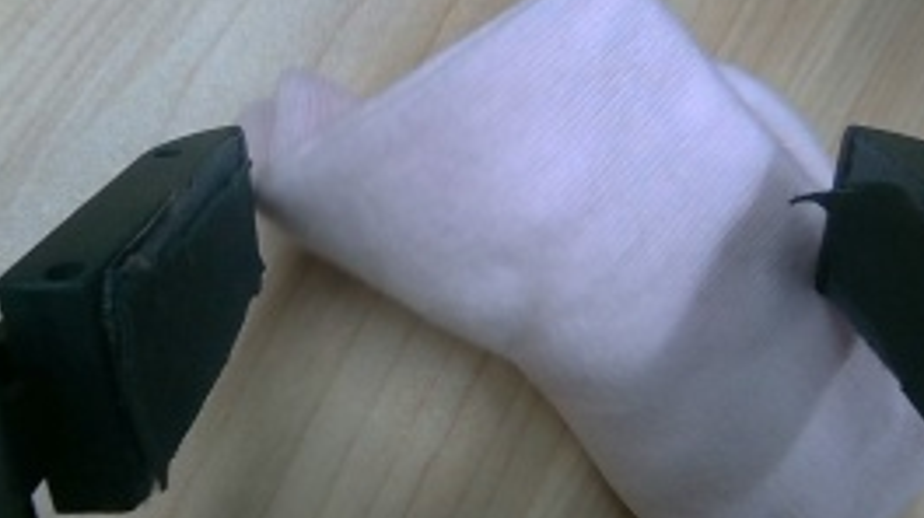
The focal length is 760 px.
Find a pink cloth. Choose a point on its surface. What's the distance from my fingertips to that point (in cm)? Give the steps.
Where the fingertips would meet: at (554, 195), depth: about 11.2 cm
Pink cloth: at (551, 190), depth: about 9.3 cm
Forward = object depth - fingertip depth = 9.3 - 11.2 = -1.9 cm
Right of the fingertips: about -0.2 cm
Down from the fingertips: about -0.1 cm
Total distance = sqrt(forward^2 + right^2 + down^2) = sqrt((-1.9)^2 + (-0.2)^2 + (-0.1)^2) = 1.9 cm
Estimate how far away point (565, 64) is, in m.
0.095
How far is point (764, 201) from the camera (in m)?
0.092
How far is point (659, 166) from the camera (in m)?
0.097
